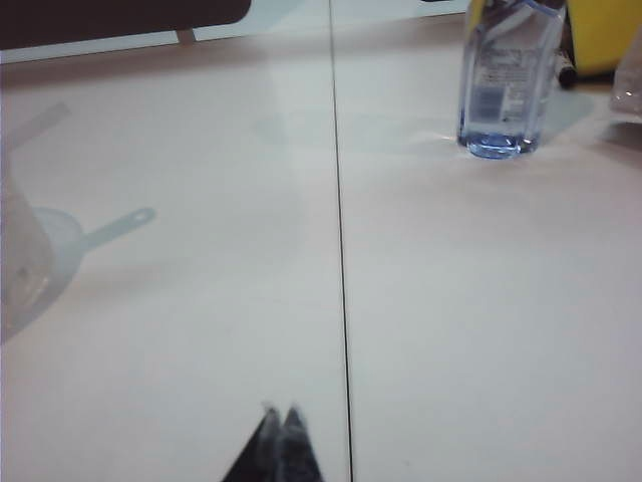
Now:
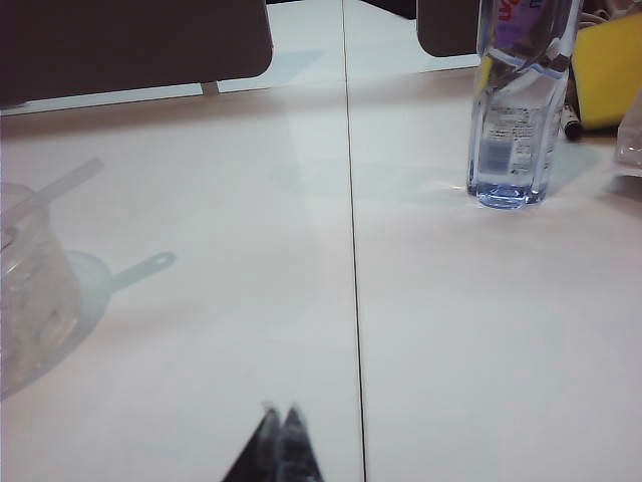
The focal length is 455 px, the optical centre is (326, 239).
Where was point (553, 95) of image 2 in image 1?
[548, 35]
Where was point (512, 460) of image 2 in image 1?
[500, 412]
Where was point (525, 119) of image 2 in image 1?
[518, 62]
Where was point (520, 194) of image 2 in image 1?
[511, 143]
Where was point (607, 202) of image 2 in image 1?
[603, 151]
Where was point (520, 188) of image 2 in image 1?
[511, 137]
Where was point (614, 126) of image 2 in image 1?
[609, 72]
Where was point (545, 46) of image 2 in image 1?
out of view
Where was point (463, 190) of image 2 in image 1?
[454, 140]
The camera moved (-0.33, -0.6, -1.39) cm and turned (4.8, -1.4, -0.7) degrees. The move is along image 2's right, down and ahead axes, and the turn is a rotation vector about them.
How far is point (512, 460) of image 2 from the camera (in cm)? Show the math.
Same point in image 1: (500, 412)
Lens distortion: small
With the camera's turn undone = (500, 412) rotated by (-4.8, 1.4, 0.7) degrees = (517, 461)
Disparity in x = 517 − 512 = 5 px, too small to triangulate
Depth by eye ≈ 21.0 cm
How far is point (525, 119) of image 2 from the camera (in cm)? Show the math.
Same point in image 1: (518, 62)
Lens distortion: small
With the camera's turn undone = (518, 62) rotated by (-4.8, 1.4, 0.7) degrees = (527, 105)
Disparity in y = 105 − 119 = -14 px
Pixels from centre = 105 − 239 = -134 px
Depth = (focal length × move down − pixels from centre × move ahead) / disparity = (455 × (-0.6) − (-134) × (-1.39)) / (-14) = (-273 − 186.26) / (-14) = -459.26 / (-14) = 32.8 cm
